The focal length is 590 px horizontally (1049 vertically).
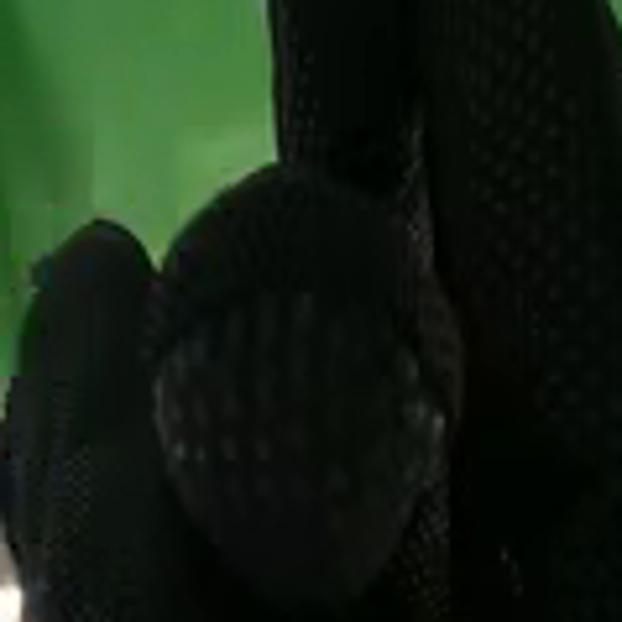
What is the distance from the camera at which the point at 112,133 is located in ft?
4.314

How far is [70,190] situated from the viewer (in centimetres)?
133.8

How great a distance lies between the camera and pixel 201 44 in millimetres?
1269

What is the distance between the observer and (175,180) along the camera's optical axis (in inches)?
52.62

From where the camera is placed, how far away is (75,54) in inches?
50.35

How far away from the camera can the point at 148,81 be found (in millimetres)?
1290

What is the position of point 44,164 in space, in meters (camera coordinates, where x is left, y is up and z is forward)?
(0.601, 0.185, 1.319)

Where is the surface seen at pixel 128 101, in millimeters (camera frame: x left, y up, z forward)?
(406, 261, 1300)

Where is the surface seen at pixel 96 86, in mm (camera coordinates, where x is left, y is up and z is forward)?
(474, 279, 1294)

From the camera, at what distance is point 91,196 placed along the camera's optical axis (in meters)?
1.345

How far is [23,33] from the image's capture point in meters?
1.268

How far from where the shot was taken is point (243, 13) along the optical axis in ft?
4.096
